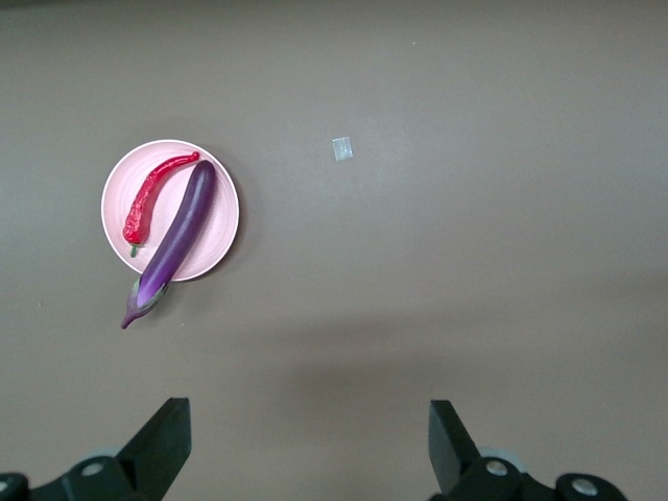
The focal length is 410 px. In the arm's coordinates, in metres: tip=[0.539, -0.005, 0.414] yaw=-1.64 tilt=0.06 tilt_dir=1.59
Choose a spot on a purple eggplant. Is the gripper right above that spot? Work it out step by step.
Purple eggplant: at (189, 221)
Going straight down, the gripper lands at: (348, 270)
Offset right in the picture ~ -0.213 m
Offset up in the picture ~ 0.074 m
Picture right, in the arm's axes = (cos(yaw), sin(yaw)) = (cos(-1.64), sin(-1.64)) = (-0.069, -0.998)
Picture up, in the arm's axes = (-sin(yaw), cos(yaw)) = (0.998, -0.069)
Move = offset right * picture right + offset up * picture up = -0.213 * (-0.069, -0.998) + 0.074 * (0.998, -0.069) = (0.089, 0.207) m
Target = tip + move = (0.539, -0.005) + (0.089, 0.207) = (0.628, 0.202) m
Length of the move = sqrt(0.089**2 + 0.207**2) = 0.225 m
Lined up (within 0.02 m)? 0.225 >= 0.02, so no
